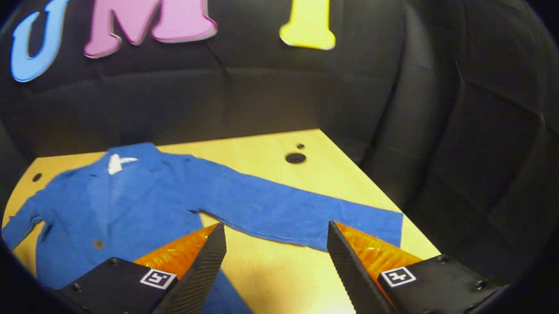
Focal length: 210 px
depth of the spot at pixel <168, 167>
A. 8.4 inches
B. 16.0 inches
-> B
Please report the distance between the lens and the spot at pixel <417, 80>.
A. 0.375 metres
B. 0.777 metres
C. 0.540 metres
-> C
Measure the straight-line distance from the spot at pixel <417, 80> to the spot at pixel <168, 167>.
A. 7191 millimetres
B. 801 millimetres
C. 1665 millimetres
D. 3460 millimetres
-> B
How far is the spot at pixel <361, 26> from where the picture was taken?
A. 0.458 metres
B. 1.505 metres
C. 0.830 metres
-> A
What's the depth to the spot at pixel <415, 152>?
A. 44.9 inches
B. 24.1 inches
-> B
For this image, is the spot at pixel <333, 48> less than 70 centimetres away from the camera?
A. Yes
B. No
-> A
